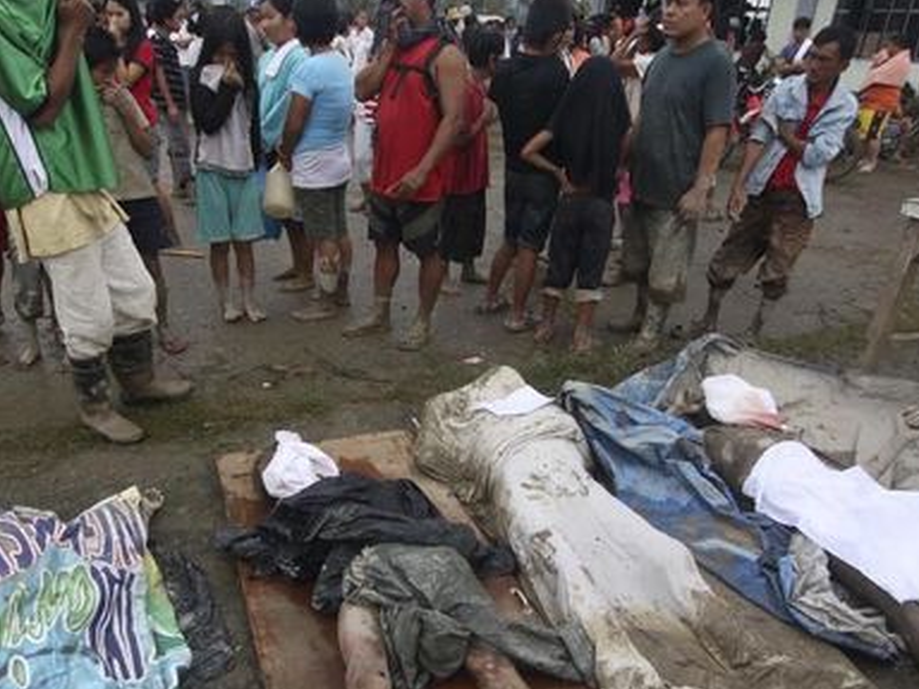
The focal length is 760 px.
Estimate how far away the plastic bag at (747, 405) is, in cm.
350.6
